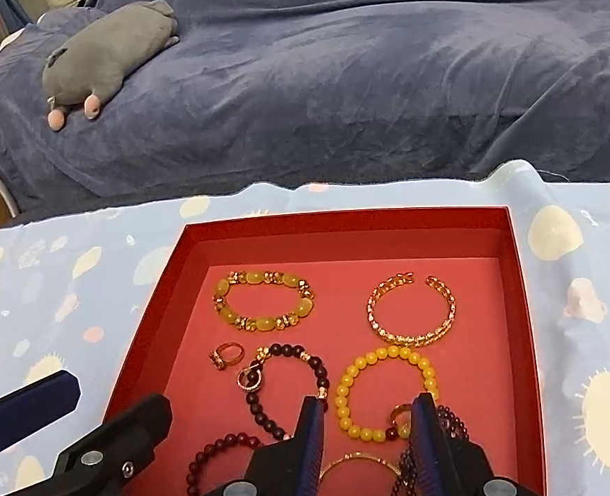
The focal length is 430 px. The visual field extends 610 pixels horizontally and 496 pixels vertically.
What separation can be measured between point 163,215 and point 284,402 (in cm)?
26.7

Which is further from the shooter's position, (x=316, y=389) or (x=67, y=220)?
(x=67, y=220)

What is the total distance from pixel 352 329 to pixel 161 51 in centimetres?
112.6

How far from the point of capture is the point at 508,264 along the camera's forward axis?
256mm

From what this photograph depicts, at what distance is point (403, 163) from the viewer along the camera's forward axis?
0.82m

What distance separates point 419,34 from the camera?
2.480 ft

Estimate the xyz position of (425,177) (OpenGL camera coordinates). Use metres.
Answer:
(0.236, 0.146, -0.833)

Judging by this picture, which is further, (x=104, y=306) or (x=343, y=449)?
(x=104, y=306)

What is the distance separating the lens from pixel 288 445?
0.09 meters

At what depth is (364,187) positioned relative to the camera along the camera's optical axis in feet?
1.27

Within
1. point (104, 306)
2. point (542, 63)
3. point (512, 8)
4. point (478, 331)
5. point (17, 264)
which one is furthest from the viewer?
point (512, 8)

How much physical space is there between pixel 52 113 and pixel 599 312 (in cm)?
118.7

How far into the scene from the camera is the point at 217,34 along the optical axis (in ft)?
3.62

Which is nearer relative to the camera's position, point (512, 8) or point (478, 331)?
point (478, 331)

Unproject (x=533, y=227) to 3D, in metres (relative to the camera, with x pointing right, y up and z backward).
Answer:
(0.170, 0.019, -0.293)

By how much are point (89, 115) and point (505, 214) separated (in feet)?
3.20

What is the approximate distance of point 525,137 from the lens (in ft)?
2.30

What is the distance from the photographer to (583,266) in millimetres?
250

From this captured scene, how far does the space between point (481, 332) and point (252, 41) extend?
3.100ft

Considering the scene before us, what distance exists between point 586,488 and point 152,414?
21.2cm

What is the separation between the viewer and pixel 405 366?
0.835ft

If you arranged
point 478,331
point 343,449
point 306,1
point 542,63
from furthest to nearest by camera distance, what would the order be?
point 306,1, point 542,63, point 478,331, point 343,449

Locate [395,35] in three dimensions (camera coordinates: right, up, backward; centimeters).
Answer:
(16.3, 42.8, -77.0)
